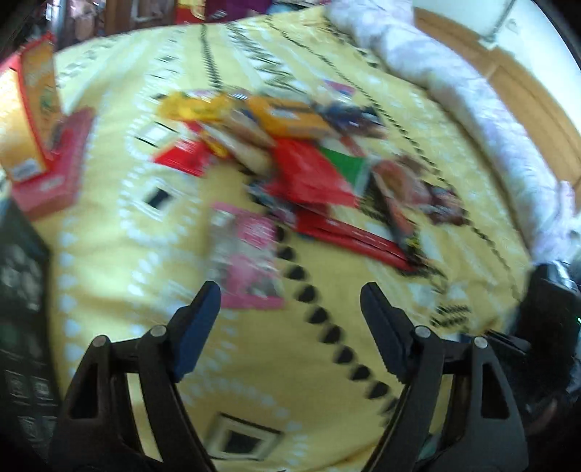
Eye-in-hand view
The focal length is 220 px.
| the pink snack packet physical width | 5.0 cm |
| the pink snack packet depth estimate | 16.2 cm |
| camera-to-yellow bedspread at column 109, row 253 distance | 12.6 cm |
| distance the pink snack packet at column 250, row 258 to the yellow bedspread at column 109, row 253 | 11.1 cm |
